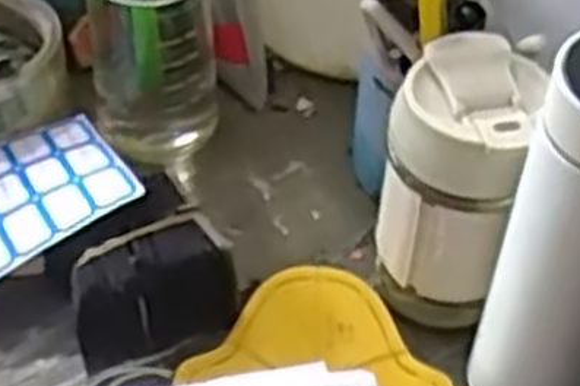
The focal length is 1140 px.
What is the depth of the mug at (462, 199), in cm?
60.1
